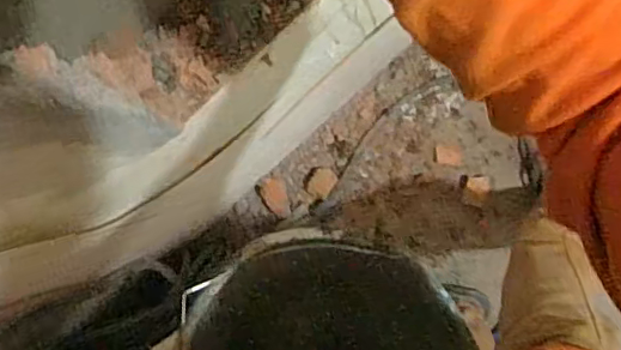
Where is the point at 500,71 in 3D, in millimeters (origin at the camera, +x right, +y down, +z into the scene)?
(82, -44, 285)

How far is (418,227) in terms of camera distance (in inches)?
61.12

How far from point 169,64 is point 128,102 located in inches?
2.81

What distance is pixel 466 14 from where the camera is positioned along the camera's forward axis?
0.263 meters

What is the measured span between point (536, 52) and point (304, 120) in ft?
4.104

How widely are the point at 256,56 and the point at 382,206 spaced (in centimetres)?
91.2

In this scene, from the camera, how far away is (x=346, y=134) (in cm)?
153.2

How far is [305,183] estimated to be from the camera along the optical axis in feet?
5.095

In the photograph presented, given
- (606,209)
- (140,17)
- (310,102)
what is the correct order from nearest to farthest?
(606,209) → (140,17) → (310,102)

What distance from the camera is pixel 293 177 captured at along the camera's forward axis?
154.8 centimetres

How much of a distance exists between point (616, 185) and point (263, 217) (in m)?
1.304

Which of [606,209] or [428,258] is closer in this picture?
[606,209]

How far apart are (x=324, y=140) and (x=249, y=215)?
248 mm

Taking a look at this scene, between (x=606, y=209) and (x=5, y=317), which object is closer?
(x=606, y=209)

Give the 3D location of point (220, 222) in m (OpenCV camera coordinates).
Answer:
(-0.208, 0.110, 1.557)

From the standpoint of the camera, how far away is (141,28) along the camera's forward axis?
64.2 cm

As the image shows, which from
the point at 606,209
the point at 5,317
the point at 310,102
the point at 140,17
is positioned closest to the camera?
the point at 606,209

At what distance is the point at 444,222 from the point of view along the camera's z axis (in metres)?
1.542

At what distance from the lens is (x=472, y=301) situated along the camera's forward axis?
1.467m

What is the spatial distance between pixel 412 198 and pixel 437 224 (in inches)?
3.32

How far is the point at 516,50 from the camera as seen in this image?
0.904ft

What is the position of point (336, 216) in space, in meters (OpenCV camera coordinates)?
(0.062, 0.096, 1.542)

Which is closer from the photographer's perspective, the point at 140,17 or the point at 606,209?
the point at 606,209
